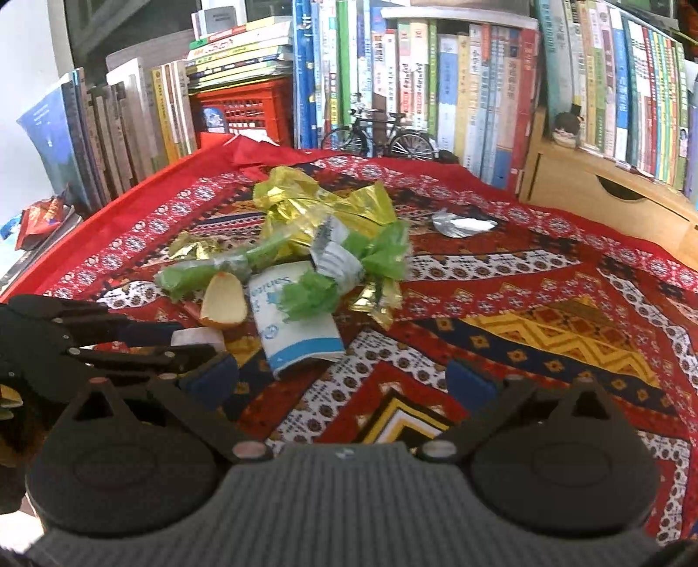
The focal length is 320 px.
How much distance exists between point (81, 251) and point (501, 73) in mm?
580

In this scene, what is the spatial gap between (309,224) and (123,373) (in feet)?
0.628

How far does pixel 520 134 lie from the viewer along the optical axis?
0.336 meters

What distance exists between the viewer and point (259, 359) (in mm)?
227

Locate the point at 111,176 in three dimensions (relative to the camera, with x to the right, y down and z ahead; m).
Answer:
(-0.377, -0.165, 0.406)

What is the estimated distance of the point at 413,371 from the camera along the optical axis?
21.4cm

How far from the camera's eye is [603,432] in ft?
0.158

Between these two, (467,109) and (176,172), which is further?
(176,172)

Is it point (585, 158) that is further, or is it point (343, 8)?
point (343, 8)

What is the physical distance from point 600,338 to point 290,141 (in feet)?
1.670

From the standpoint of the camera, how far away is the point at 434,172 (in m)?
0.407

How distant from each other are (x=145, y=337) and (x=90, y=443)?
0.605 ft

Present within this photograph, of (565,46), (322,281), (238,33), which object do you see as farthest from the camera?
(238,33)

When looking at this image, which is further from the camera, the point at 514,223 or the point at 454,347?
the point at 514,223

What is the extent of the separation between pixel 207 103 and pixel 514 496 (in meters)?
0.669

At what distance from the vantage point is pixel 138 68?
0.374 m

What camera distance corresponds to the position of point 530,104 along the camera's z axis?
0.297m

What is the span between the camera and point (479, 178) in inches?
16.64

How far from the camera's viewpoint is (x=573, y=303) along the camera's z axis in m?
0.245

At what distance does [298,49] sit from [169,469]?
1.652ft

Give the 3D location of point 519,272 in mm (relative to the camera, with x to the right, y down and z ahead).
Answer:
(167, -6, 280)

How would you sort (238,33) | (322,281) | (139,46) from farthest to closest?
(139,46), (238,33), (322,281)

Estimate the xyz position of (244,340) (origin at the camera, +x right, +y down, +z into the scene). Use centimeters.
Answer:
(-7.8, 4.7, 24.0)
